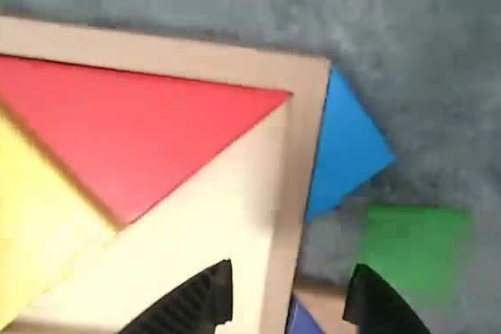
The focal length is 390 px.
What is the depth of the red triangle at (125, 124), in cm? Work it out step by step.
Actual size ≈ 4.6 cm
Opposite edges: (114, 216), (132, 73)
Size in pixels = √((132 - 114)² + (216 - 73)²) = 144 px
Depth = focal length · actual size / size in pixels = 390 · 4.6 / 144 = 12.5 cm
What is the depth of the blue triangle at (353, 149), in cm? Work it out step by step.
Actual size ≈ 2.3 cm
Opposite edges: (318, 144), (392, 156)
Size in pixels = √((392 - 318)² + (156 - 144)²) = 75 px
Depth = focal length · actual size / size in pixels = 390 · 2.3 / 75 = 12.0 cm
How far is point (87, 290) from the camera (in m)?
0.15
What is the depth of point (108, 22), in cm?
11.8
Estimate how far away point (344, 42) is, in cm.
11.9
